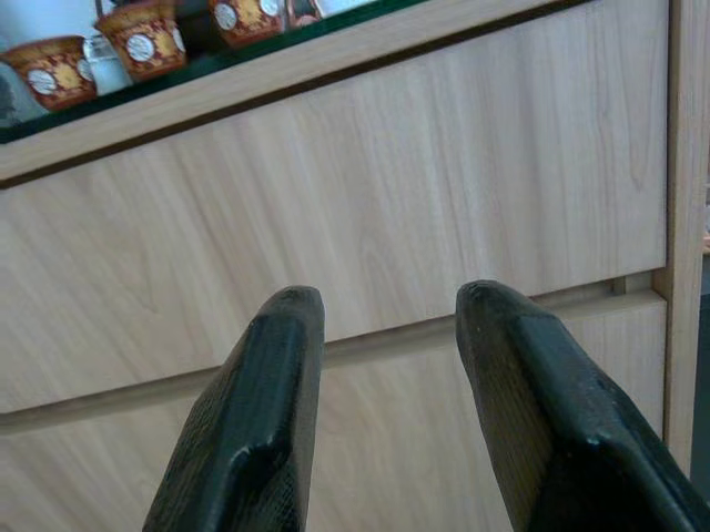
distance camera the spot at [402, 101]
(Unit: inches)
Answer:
8.7
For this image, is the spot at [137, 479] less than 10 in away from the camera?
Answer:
No
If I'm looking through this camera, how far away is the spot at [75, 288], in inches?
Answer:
10.9
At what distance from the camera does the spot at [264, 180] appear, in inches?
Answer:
9.5
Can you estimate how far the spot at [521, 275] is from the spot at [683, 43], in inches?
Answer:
5.3
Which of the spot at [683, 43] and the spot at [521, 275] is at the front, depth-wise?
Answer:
spot at [683, 43]
